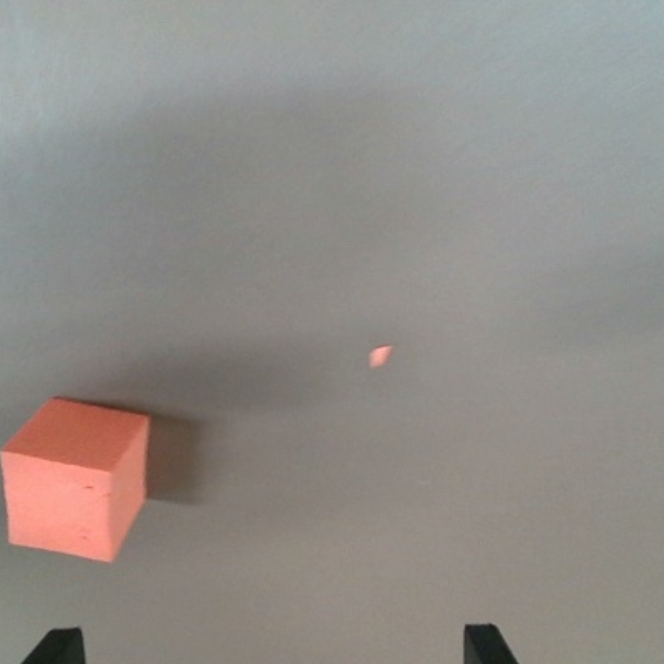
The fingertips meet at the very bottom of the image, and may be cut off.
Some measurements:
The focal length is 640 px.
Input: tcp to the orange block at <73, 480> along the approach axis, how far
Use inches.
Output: 6.6
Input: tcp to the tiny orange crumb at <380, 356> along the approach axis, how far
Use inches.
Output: 7.3
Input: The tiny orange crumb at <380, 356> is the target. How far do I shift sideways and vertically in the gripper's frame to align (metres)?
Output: 0.046 to the right and 0.063 up
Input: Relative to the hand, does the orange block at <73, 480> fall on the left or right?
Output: left
